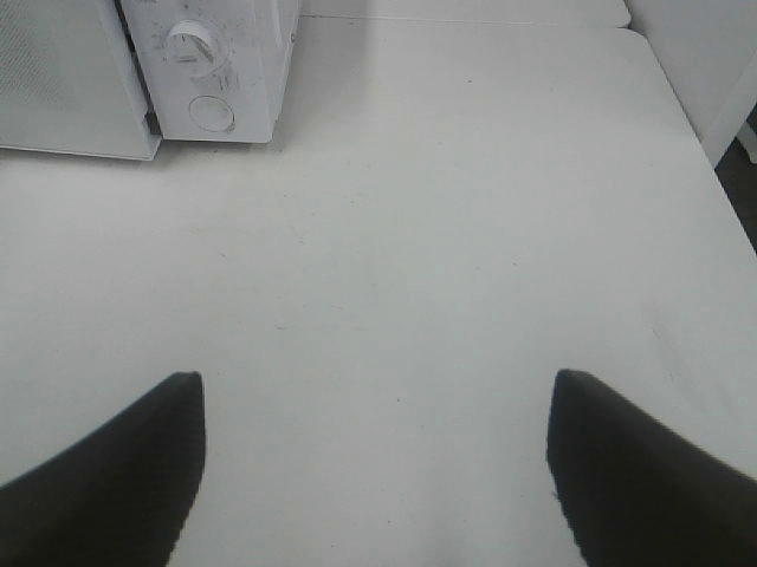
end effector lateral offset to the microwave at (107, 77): left 0.204 m
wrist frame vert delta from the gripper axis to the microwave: up 0.041 m
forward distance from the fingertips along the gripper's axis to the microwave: 0.390 m
